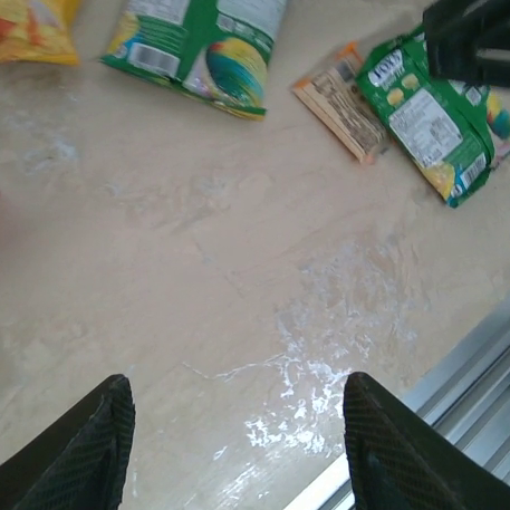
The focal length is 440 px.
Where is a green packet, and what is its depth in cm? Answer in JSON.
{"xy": [198, 38], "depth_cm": 33.9}
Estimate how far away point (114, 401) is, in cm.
8.5
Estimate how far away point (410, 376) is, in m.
0.354
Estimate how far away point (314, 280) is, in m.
0.350
